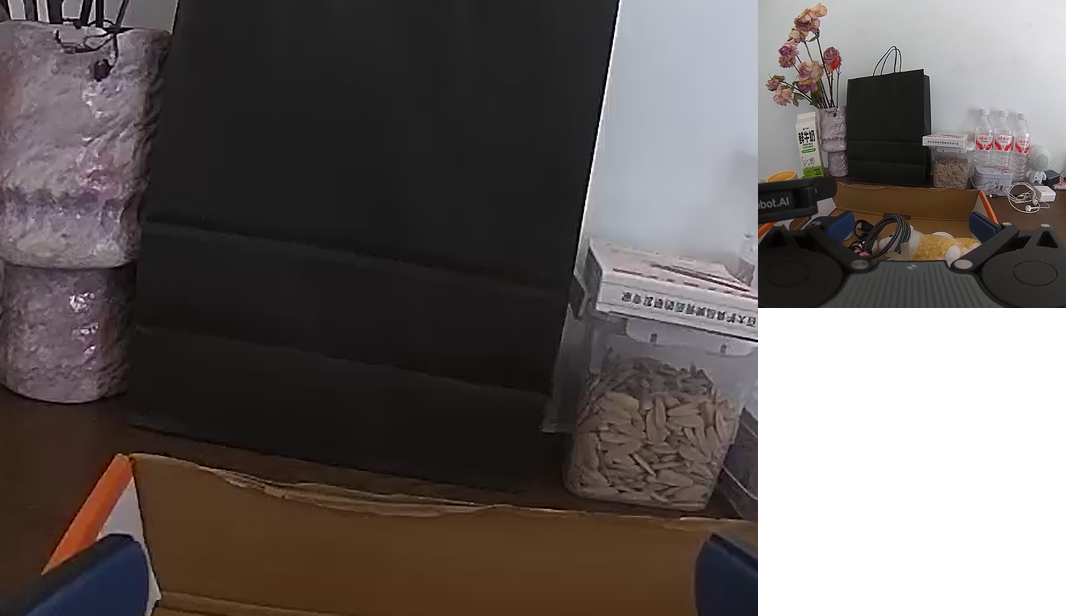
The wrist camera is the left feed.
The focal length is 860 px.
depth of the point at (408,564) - 0.341 meters
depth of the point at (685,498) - 0.503 meters
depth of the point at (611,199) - 0.581 meters
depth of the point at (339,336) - 0.503 meters
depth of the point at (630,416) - 0.490 meters
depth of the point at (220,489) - 0.332 meters
